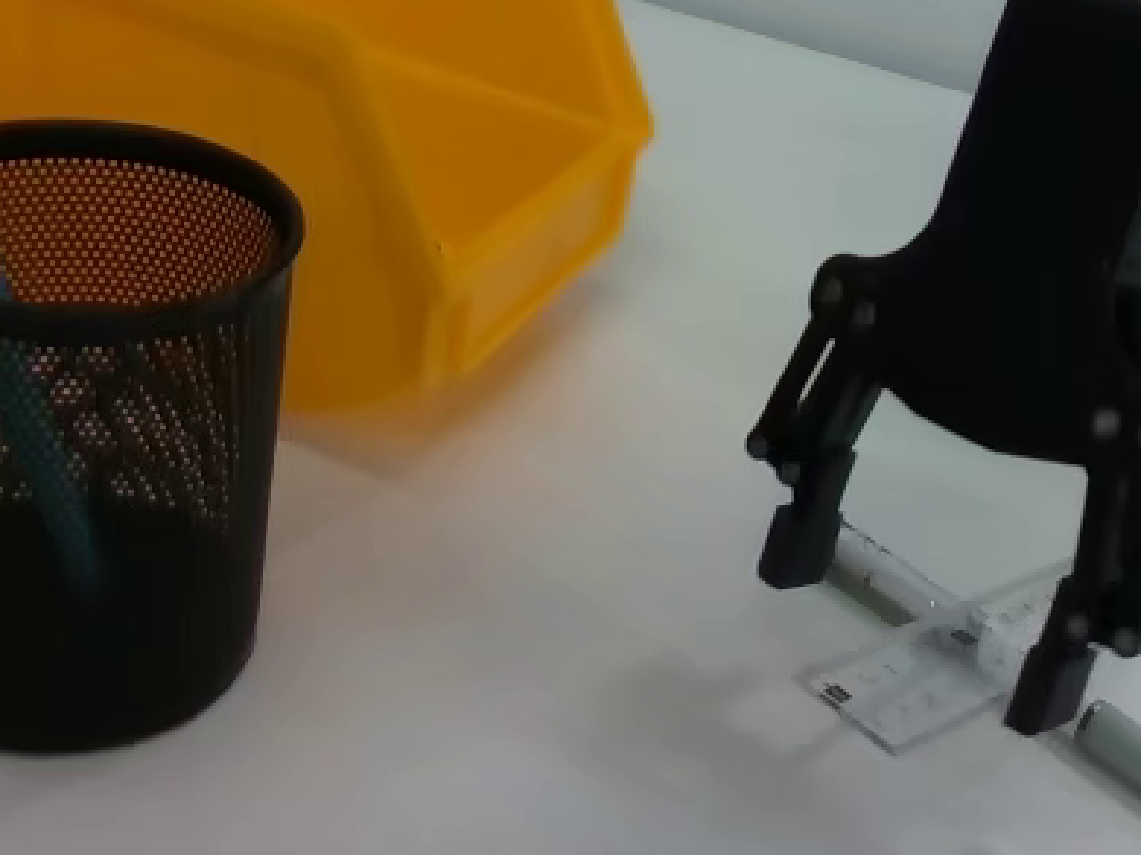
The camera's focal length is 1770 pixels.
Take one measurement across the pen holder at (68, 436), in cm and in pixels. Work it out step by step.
Actual size ≈ 12.7 cm
Edge pixels: (77, 124), (77, 748)
Size in pixels = 748 - 124 = 624 px
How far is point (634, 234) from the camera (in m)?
0.62
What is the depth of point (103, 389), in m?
0.32
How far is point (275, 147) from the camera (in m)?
0.44
